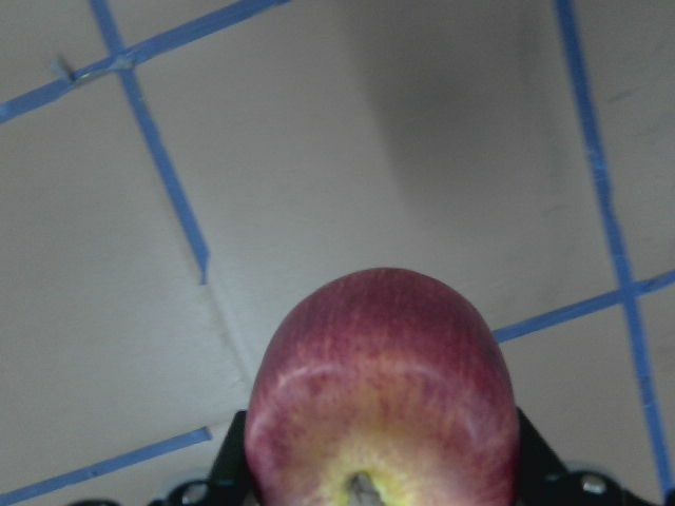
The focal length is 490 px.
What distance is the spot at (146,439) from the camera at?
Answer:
34.0 cm
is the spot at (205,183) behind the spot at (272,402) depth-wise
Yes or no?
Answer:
Yes
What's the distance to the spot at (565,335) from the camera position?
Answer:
31.7 cm
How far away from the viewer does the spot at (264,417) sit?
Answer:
11.8 cm
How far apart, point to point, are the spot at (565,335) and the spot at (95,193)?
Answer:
30.9 cm
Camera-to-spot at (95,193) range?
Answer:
29.8 cm
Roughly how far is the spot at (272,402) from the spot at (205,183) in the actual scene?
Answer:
20.5 cm
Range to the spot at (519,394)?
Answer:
32.8 cm
